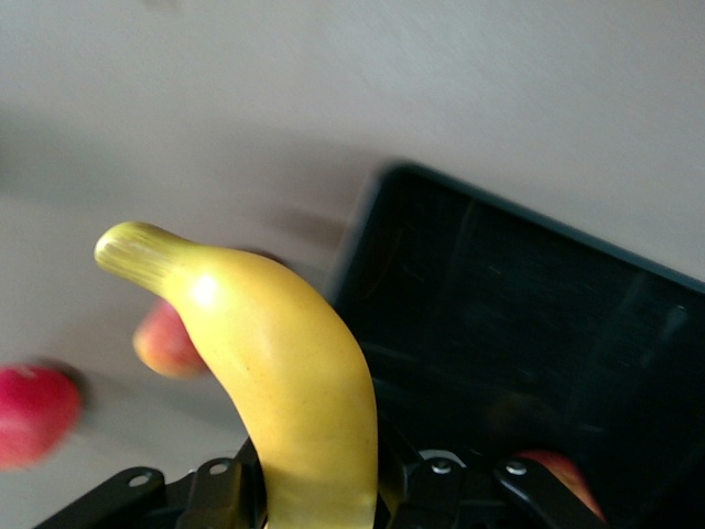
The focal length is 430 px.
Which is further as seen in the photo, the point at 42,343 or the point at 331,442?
the point at 42,343

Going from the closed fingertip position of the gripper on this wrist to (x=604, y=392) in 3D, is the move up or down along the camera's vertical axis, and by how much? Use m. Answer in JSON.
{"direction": "down", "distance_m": 0.030}

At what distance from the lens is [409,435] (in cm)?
34.8

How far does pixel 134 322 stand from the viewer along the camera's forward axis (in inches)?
13.34

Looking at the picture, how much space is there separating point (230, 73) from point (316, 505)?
0.815 feet

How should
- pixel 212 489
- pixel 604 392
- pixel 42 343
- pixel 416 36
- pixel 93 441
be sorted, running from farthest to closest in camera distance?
pixel 93 441, pixel 42 343, pixel 604 392, pixel 416 36, pixel 212 489

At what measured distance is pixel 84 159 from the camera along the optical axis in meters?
0.293

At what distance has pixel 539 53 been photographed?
244mm

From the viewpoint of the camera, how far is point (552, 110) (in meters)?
0.253

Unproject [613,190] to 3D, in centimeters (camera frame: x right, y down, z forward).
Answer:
(16.1, -5.0, 26.5)

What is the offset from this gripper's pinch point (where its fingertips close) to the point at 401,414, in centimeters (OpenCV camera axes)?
(4.7, 5.4, 17.7)

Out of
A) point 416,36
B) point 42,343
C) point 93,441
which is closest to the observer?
point 416,36

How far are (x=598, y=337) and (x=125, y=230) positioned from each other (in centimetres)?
30.4

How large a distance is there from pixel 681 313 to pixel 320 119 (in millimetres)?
274

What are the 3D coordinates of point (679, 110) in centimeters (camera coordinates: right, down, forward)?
(18.8, -9.2, 24.6)

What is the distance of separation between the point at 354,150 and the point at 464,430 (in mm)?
233

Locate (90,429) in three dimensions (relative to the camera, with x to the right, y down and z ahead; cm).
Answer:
(-24.2, 14.6, 38.6)

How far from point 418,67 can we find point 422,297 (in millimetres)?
149

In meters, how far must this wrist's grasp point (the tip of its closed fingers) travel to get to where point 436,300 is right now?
0.159

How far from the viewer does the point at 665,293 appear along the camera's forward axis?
0.284m

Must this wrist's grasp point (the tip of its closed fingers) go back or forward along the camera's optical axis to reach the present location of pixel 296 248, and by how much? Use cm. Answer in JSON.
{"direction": "forward", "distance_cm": 13.8}

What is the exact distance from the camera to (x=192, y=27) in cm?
25.7

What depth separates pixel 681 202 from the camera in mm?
264

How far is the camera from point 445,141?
26.6 centimetres

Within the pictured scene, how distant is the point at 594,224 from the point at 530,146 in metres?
0.067

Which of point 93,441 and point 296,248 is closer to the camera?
point 296,248

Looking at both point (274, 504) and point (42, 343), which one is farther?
point (42, 343)
